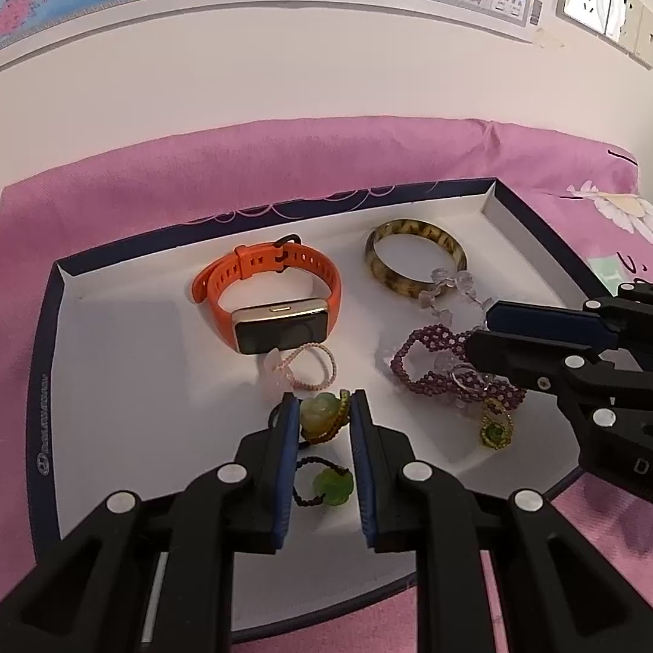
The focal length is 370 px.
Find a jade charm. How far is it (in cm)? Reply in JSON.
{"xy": [319, 414], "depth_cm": 12.2}
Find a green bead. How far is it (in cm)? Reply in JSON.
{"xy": [332, 485], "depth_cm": 12.4}
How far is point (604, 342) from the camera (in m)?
0.113
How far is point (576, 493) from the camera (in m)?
0.126
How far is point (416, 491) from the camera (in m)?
0.072
